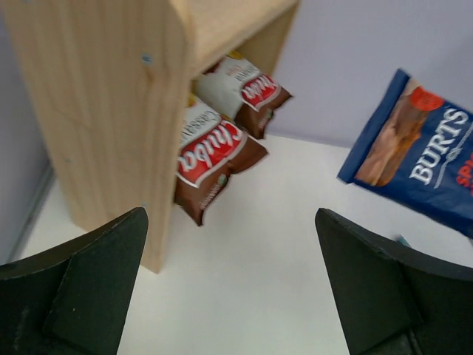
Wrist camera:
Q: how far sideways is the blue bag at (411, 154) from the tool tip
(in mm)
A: Right by 173 mm.
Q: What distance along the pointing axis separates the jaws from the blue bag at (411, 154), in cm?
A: 12.1 cm.
